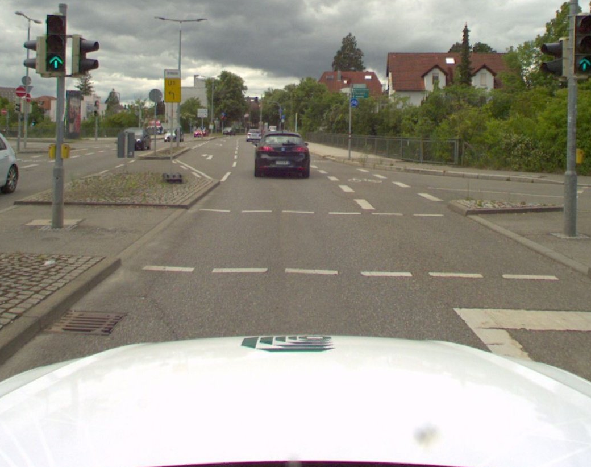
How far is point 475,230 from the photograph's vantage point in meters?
8.69

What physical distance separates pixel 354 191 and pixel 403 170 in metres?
8.04

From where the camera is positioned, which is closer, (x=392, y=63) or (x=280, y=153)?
(x=280, y=153)

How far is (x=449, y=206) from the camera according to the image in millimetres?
10973

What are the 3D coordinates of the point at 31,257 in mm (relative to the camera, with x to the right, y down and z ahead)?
(-2820, 230, 5952)

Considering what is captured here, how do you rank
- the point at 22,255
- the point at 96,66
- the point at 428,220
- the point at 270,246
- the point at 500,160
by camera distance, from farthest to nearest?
the point at 500,160, the point at 428,220, the point at 96,66, the point at 270,246, the point at 22,255

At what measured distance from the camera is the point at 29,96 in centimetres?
3318

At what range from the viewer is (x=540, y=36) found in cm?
5137

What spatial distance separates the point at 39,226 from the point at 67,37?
2.75 meters

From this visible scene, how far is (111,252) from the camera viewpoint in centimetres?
655

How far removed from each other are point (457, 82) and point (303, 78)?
69.0 ft

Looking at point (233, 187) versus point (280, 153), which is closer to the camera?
point (233, 187)

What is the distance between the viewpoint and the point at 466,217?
9787mm

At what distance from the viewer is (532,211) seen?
10213 mm

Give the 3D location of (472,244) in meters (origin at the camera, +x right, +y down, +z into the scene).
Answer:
(2.33, 0.11, 7.52)

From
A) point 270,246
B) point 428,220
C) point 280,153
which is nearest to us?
point 270,246

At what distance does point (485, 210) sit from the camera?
10060mm

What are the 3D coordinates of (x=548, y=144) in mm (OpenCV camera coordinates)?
(8654, -3049, 18880)

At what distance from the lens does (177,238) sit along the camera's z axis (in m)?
7.71

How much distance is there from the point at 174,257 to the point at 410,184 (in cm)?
1041

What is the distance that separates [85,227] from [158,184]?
5162mm

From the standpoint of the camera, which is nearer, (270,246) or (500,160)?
(270,246)

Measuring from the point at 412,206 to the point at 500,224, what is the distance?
7.82ft
